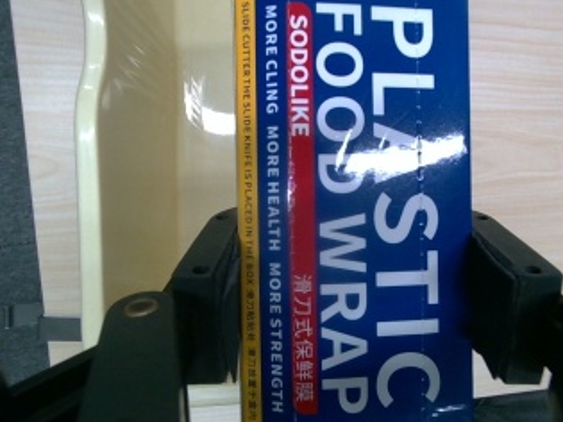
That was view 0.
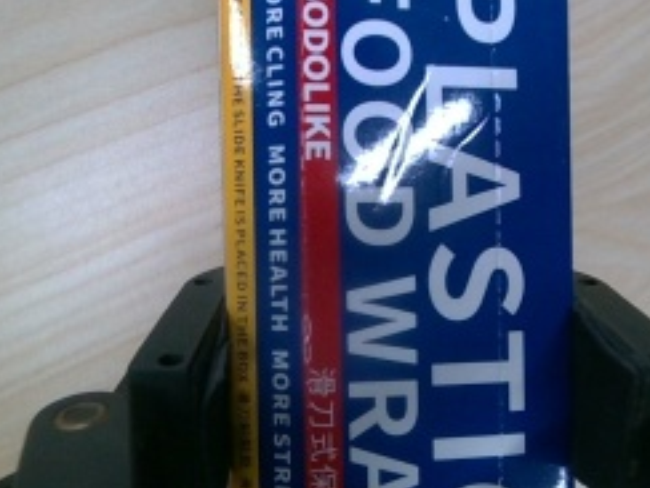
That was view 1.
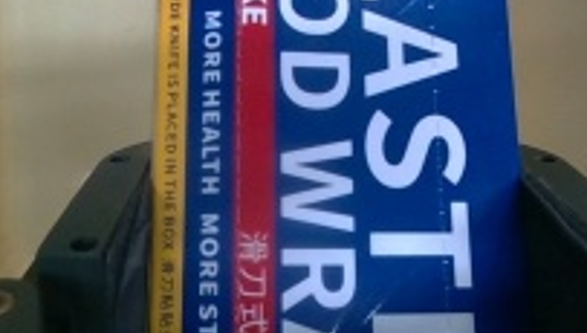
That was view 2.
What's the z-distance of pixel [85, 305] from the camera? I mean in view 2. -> 7 cm
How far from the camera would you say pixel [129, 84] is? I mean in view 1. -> 17 cm
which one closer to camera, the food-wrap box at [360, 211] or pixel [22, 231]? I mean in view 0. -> The food-wrap box at [360, 211]
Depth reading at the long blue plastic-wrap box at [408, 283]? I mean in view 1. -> 8 cm
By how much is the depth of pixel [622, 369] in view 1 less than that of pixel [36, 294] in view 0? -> 94 cm
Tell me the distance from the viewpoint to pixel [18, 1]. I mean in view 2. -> 22 cm
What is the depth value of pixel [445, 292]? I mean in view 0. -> 8 cm
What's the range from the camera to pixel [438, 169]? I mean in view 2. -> 9 cm
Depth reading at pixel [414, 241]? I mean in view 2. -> 9 cm
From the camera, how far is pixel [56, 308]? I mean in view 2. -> 7 cm
